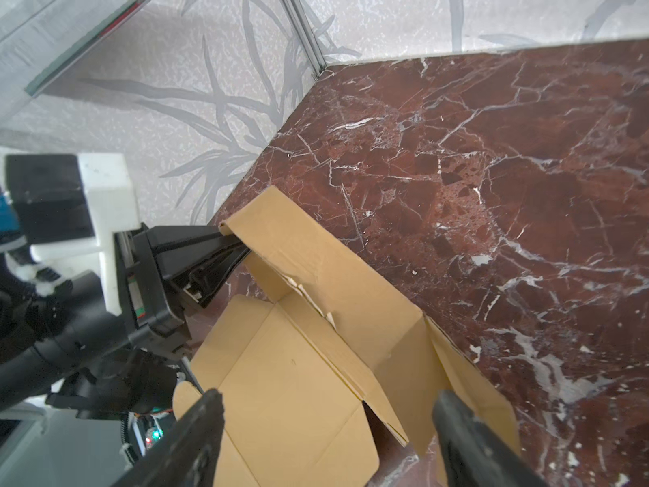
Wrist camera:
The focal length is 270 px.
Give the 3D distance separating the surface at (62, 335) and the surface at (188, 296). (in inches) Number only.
3.0

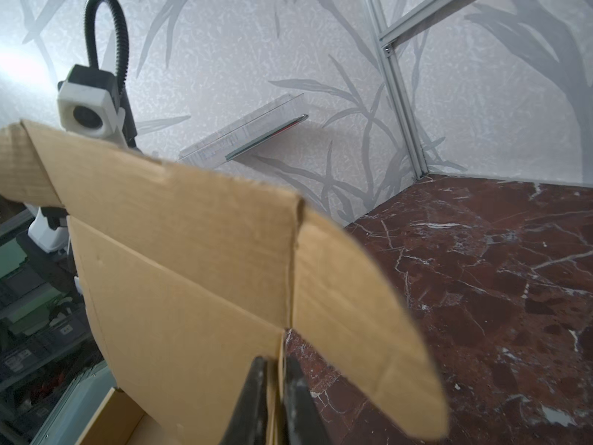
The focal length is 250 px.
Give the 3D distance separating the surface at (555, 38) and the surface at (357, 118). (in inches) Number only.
16.3

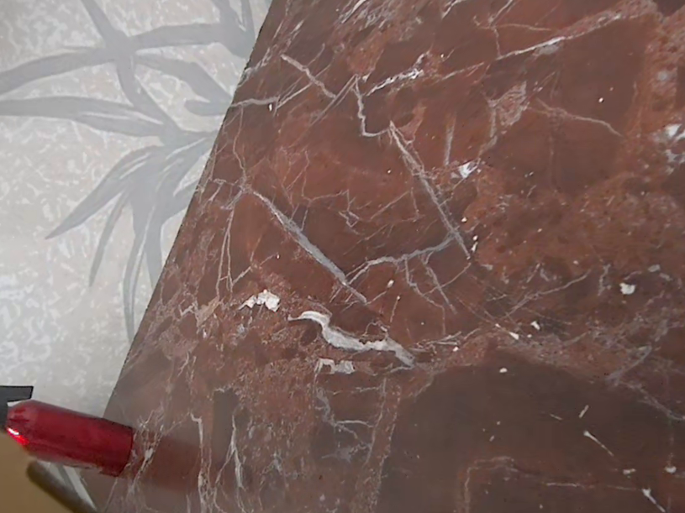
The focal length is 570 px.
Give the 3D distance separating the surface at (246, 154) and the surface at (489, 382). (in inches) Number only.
14.6

